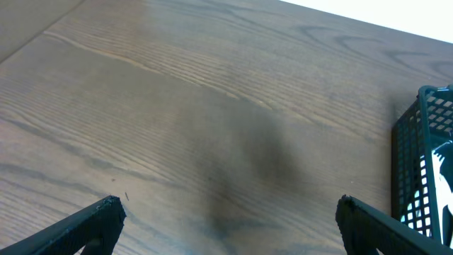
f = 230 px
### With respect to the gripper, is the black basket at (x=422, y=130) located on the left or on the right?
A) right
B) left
A

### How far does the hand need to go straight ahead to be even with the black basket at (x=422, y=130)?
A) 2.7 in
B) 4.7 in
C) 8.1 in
C

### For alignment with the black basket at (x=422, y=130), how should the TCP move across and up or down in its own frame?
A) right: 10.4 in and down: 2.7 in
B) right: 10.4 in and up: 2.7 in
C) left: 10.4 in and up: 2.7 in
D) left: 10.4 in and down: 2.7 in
A

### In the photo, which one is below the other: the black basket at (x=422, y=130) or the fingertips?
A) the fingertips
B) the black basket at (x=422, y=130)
A

